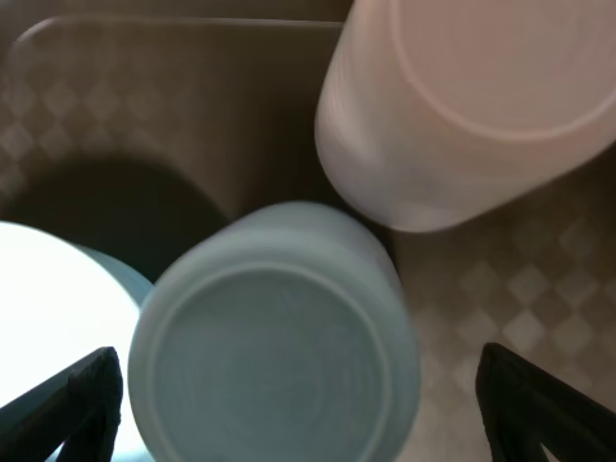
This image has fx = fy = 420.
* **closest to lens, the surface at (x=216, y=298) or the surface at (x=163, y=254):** the surface at (x=216, y=298)
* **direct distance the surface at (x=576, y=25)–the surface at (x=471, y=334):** 113 millimeters
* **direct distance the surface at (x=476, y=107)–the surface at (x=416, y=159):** 15 millimeters
